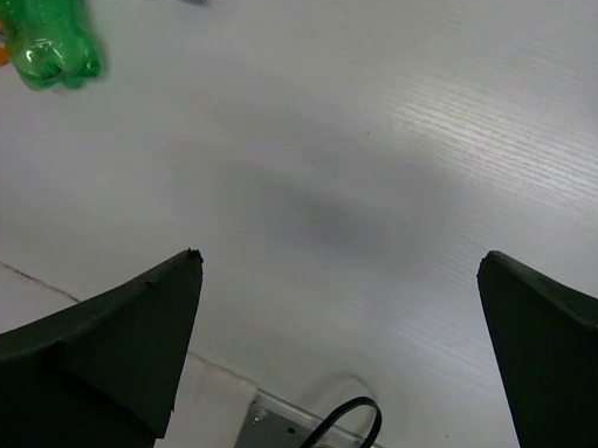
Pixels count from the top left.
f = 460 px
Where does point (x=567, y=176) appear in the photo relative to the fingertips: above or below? Above.
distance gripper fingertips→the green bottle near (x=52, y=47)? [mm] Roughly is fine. About 318 mm.
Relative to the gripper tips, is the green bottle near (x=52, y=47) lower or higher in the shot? Higher.
